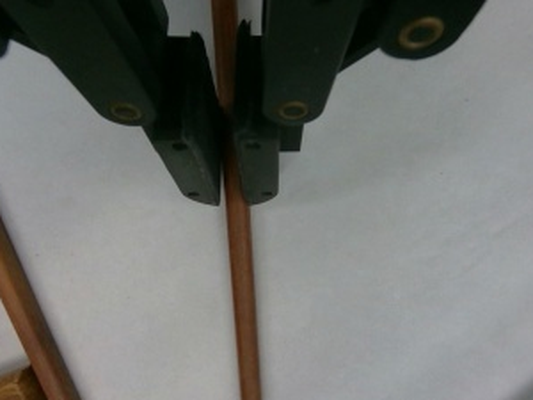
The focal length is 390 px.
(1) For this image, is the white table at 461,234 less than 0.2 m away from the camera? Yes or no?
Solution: yes
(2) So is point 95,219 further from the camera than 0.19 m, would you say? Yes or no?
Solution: no
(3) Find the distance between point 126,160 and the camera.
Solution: As far as I can tell, point 126,160 is 0.112 m from the camera.
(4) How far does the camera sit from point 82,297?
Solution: Along the camera's viewing axis, point 82,297 is 0.114 m out.
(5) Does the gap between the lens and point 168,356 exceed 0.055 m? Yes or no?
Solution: yes
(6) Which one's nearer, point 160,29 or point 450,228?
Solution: Checking point 160,29 against point 450,228, the one with less depth is point 160,29.
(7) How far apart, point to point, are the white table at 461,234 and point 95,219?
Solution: Straight-line distance, the white table at 461,234 to point 95,219: 0.106 m.
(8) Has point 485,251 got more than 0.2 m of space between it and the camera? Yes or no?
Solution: no
